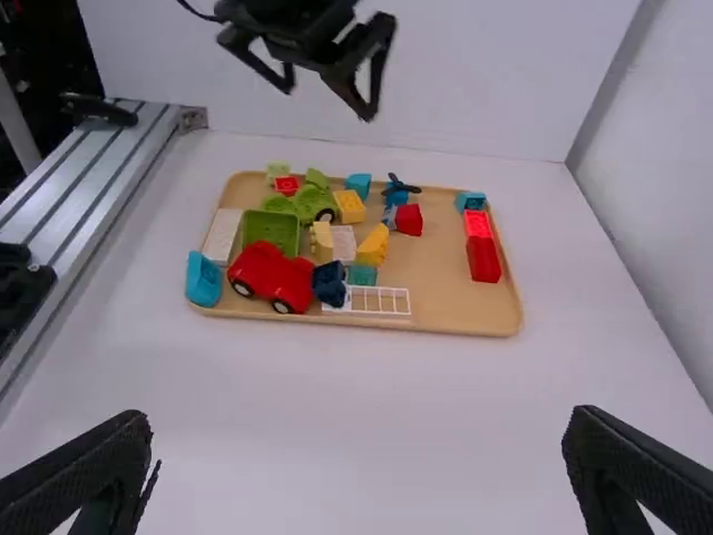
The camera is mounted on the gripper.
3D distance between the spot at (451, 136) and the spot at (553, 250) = 267 mm
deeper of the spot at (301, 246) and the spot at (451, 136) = the spot at (451, 136)
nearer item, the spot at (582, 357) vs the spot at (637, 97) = the spot at (582, 357)
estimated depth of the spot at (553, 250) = 601 mm
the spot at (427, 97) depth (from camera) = 692 mm
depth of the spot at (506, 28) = 618 mm
